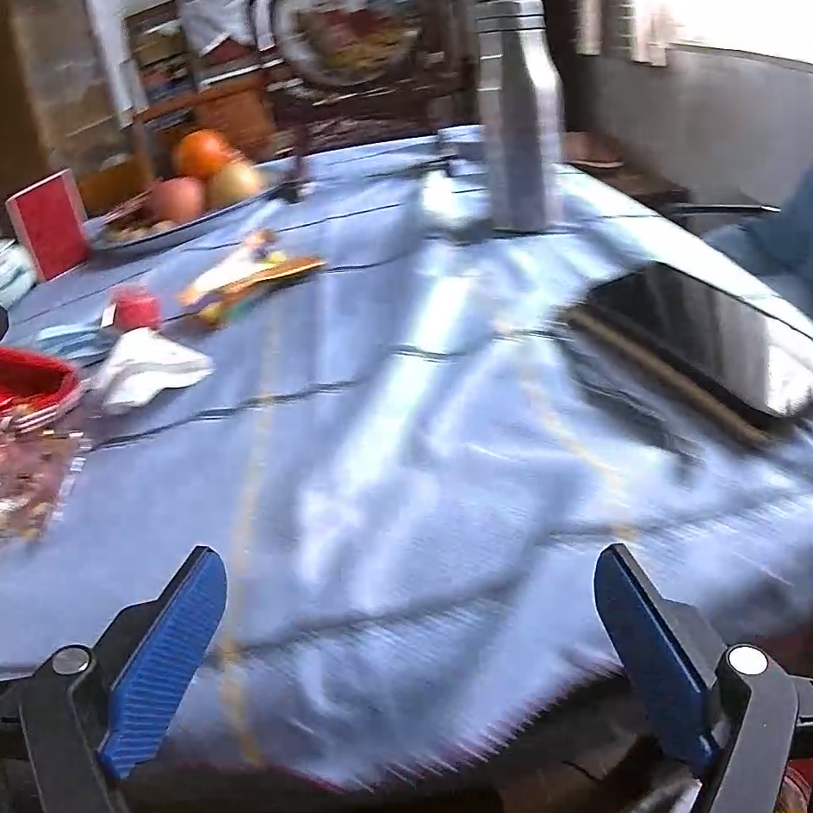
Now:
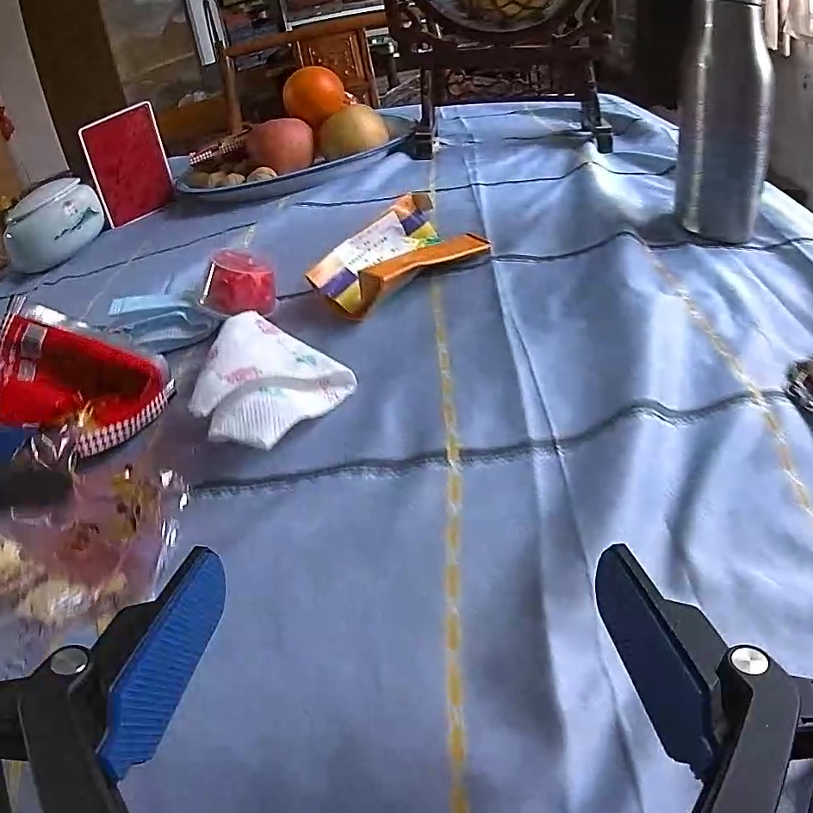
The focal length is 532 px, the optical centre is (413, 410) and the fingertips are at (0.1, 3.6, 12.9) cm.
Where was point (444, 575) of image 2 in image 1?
[250, 471]
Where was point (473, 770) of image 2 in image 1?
[249, 577]
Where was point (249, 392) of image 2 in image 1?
[131, 374]
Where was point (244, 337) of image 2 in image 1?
[132, 342]
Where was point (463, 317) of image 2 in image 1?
[296, 315]
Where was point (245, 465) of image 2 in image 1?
[133, 426]
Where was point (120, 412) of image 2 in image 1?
[46, 401]
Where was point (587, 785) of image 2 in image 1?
[317, 576]
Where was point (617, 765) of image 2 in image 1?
[342, 563]
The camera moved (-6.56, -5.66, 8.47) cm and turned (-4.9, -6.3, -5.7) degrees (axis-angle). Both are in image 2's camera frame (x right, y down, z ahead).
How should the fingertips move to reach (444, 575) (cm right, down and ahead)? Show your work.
Match in image 1: (250, 471)
Lens distortion: small
With the camera's turn undone = (250, 471) rotated by (4.9, 6.3, 5.7) degrees = (310, 411)
Parallax in y = 411 - 575 = -164 px
Pixels from centre = 411 - 410 = 1 px
Depth = (focal length · move down - pixels from centre · move ahead) / parallax = (532 · (-5.66) - 1 · 8.47) / (-164) = (-3011.12 - 8.47) / (-164) = -3019.59 / (-164) = 18.4 cm
Right of the camera ≈ 1.1 cm
Down from the camera ≈ 5.9 cm
From the fingertips = (right, down, depth) - fingertips = (1.1, 5.9, 18.4) - (0.1, 3.6, 12.9) = (1.0, 2.3, 5.5) cm
Is that point where the fingertips would close? no
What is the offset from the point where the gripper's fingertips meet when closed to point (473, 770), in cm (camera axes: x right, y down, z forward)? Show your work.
Match in image 1: (249, 577)
Lens distortion: too large to triangulate
Estimated depth ≈ 12.2 cm
Right of the camera ≈ 1.6 cm
Down from the camera ≈ 10.0 cm
From the fingertips = (right, down, depth) - fingertips = (1.6, 10.0, 12.2) - (0.1, 3.6, 12.9) = (1.5, 6.4, -0.7) cm
Is that point where the fingertips would close? no
